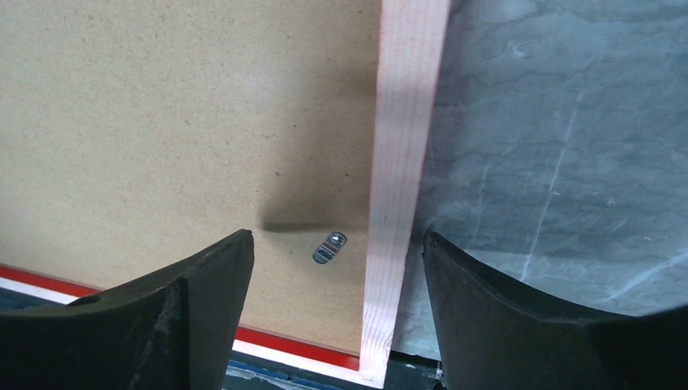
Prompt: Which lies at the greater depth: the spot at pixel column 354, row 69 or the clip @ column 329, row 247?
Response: The clip @ column 329, row 247.

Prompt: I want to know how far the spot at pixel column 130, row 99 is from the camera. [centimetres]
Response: 14.1 centimetres.

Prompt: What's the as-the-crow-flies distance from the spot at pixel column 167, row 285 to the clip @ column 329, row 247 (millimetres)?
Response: 82 millimetres.

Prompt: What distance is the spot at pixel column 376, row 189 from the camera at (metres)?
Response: 0.117 metres.

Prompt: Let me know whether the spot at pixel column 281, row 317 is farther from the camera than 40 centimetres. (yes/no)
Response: No.

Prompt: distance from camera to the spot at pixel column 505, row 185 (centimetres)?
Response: 12.7 centimetres.

